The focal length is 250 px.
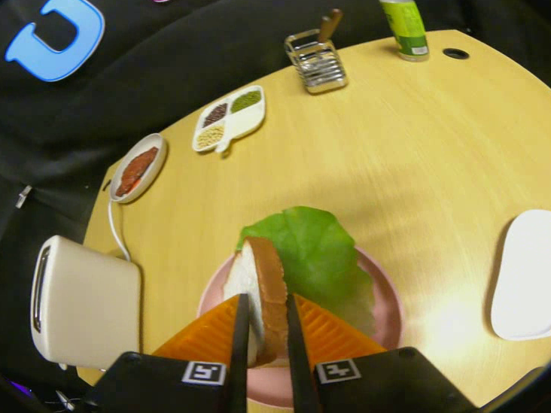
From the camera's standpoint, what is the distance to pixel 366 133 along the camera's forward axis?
0.287 meters

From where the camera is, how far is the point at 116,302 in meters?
0.278

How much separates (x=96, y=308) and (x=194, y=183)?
0.932 ft

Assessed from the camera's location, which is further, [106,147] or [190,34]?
[106,147]

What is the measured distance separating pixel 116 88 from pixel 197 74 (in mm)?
227

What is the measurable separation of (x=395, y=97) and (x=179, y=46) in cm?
47.5

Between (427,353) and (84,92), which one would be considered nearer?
(427,353)

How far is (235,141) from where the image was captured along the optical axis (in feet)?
1.338

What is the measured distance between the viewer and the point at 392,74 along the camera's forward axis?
0.313 m

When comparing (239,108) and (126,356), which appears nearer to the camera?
(126,356)

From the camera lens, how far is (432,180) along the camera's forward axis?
220mm

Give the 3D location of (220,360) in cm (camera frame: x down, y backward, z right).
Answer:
(6.9, -7.7, -2.1)

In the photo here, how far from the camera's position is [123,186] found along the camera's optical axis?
0.511m

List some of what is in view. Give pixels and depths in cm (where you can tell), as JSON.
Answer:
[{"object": "pink plate", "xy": [385, 314], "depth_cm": 17.3}, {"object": "lettuce leaf", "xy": [317, 253]}, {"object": "bread slice", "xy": [260, 290]}]

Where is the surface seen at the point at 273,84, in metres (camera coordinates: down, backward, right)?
(-0.285, -0.448, -0.002)

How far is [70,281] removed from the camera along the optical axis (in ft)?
0.717

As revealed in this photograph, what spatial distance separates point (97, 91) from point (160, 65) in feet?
0.668

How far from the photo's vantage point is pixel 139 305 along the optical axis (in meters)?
0.335
